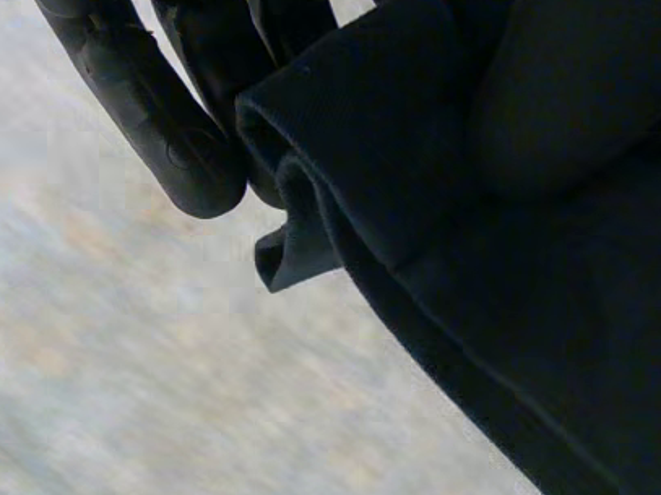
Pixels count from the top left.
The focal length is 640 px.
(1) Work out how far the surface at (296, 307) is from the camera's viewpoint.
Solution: 53.2 centimeters
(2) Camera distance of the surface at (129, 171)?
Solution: 51.2 centimeters
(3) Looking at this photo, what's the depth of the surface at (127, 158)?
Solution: 51.2 centimeters
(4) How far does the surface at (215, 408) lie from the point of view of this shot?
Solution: 53.1 centimeters
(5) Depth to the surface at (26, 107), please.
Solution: 49.9 centimeters
